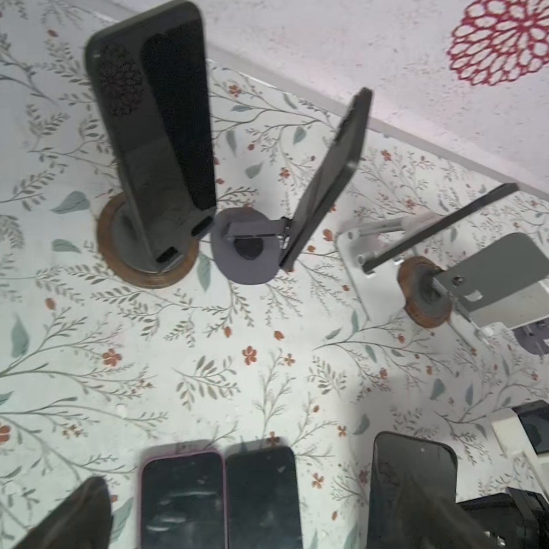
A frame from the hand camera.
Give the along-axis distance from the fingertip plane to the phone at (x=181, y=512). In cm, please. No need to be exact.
It's 12 cm.
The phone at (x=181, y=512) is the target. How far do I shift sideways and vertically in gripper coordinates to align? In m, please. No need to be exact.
It's 0.06 m to the left and 0.18 m down in the gripper's frame.
